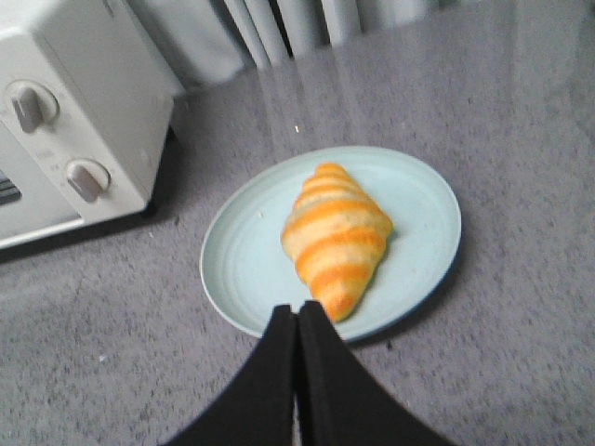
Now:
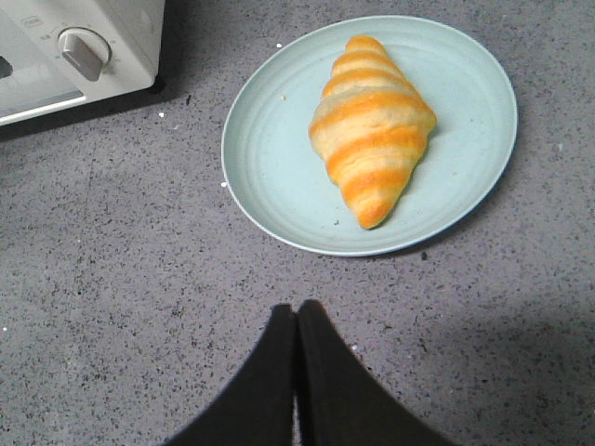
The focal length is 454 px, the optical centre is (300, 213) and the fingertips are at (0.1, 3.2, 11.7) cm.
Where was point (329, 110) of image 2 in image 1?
[297, 217]
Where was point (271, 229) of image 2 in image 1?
[243, 326]
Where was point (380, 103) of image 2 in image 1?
[339, 208]
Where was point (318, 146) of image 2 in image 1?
[288, 249]
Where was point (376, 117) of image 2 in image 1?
[337, 220]
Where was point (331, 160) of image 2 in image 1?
[299, 259]
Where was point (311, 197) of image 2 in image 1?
[283, 297]
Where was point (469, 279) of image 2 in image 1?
[432, 365]
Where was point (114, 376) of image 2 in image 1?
out of view
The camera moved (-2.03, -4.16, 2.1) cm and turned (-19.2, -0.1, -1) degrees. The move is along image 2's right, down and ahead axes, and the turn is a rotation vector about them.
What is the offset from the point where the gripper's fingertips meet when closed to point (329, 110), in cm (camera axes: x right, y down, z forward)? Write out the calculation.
Match in image 1: (297, 217)
Lens distortion: small
With the camera's turn undone = (297, 217) rotated by (19.2, 0.1, 1) degrees = (299, 59)
Disparity in y = 59 - 110 = -51 px
Pixels from centre = 59 - 213 = -154 px
Depth = (focal length * move down - pixels from centre * move ahead) / disparity = (454 * (-4.16) - (-154) * 2.1) / (-51) = (-1888.64 - (-323.4)) / (-51) = -1565.24 / (-51) = 30.7 cm
Right of the camera = (x - centre x) * depth / focal length = (329 - 300) * 30.7 / 454 = 2.0 cm
Down from the camera = (y - centre y) * depth / focal length = (110 - 213) * 30.7 / 454 = -7.0 cm
From the fingertips = (right, down, depth) - fingertips = (2.0, -7.0, 30.7) - (0.1, 3.2, 11.7) = (1.9, -10.2, 19.0) cm
Between the fingers? no
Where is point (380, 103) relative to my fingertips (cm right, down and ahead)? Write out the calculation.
Match in image 1: (339, 208)
Lens distortion: small
With the camera's turn undone = (339, 208) rotated by (19.2, 0.1, 1) degrees = (344, 50)
Disparity in y = 50 - 103 = -53 px
Pixels from centre = 50 - 213 = -163 px
Depth = (focal length * move down - pixels from centre * move ahead) / disparity = (454 * (-4.16) - (-163) * 2.1) / (-53) = (-1888.64 - (-342.3)) / (-53) = -1546.34 / (-53) = 29.2 cm
Right of the camera = (x - centre x) * depth / focal length = (380 - 300) * 29.2 / 454 = 5.1 cm
Down from the camera = (y - centre y) * depth / focal length = (103 - 213) * 29.2 / 454 = -7.1 cm
From the fingertips = (right, down, depth) - fingertips = (5.1, -7.1, 29.2) - (0.1, 3.2, 11.7) = (5.0, -10.3, 17.5) cm
Between the fingers? no
